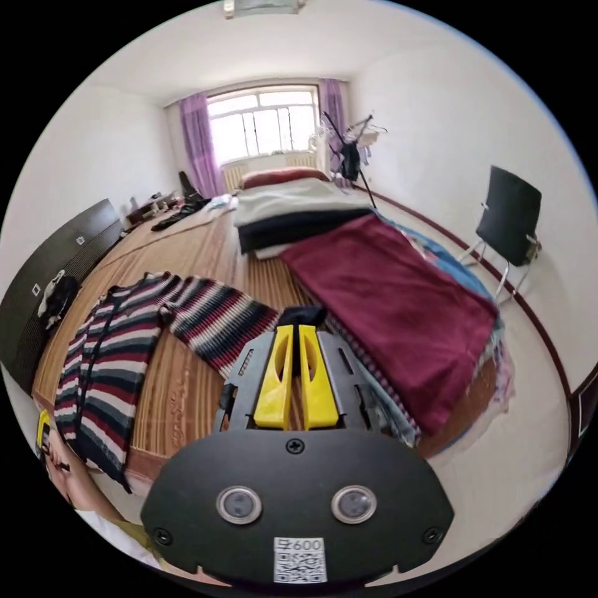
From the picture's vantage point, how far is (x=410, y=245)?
0.31 metres

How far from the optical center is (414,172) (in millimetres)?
1491

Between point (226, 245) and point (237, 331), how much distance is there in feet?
1.24

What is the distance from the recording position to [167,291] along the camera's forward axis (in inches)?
15.29

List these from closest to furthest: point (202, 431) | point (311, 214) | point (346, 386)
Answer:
point (346, 386)
point (202, 431)
point (311, 214)

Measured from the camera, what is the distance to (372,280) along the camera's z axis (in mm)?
265

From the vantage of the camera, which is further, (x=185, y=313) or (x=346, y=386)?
(x=185, y=313)

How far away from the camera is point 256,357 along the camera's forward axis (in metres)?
0.08

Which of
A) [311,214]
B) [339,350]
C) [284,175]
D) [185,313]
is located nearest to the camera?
[339,350]

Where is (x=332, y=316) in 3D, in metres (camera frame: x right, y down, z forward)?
(0.047, 0.012, 0.239)

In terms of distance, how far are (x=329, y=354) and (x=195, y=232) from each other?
2.787ft

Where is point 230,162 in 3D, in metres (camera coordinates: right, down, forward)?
(-1.348, -2.833, 2.603)

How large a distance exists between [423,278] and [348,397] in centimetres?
28.4

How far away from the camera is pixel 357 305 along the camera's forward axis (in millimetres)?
236

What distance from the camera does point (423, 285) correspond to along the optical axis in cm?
24.5

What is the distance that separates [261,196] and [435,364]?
55.8cm

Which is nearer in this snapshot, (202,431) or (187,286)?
(202,431)

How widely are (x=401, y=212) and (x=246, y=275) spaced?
2497 mm

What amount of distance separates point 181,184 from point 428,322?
13.951 ft

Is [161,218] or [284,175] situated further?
[161,218]

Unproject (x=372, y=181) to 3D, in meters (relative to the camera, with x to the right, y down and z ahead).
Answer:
(1.195, -2.048, 2.307)

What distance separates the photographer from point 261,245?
0.41 metres

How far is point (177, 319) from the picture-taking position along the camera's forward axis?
0.971 ft
